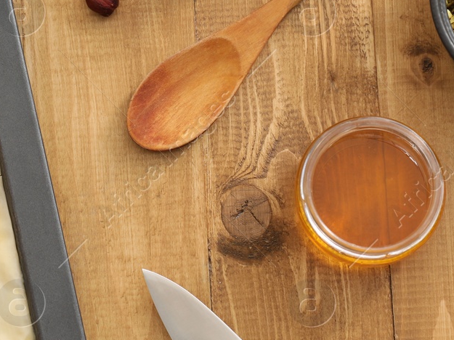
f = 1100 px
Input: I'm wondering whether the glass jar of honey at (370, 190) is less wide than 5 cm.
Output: No
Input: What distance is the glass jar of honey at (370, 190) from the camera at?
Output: The depth of the glass jar of honey at (370, 190) is 0.525 m.
